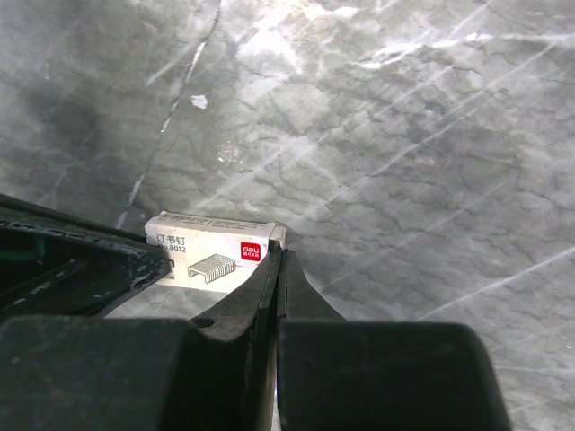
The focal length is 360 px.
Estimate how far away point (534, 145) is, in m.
0.136
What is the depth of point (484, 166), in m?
0.141
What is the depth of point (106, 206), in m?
0.167
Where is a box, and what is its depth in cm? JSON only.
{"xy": [214, 253], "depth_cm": 15.0}
